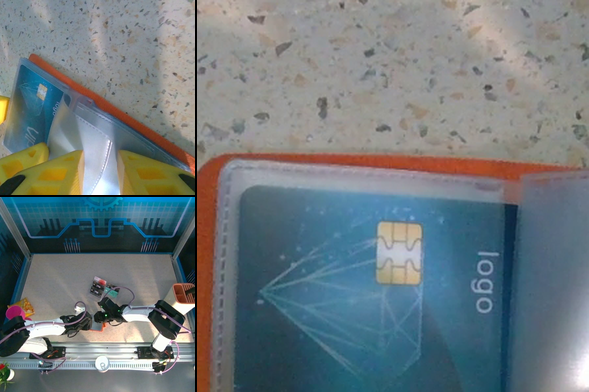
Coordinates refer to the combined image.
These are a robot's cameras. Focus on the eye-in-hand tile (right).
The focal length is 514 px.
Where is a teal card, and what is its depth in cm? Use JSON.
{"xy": [340, 347], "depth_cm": 8.9}
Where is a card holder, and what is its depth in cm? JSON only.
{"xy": [197, 385], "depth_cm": 9.3}
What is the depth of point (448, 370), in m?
0.091
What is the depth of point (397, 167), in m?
0.101
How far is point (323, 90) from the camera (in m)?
0.103
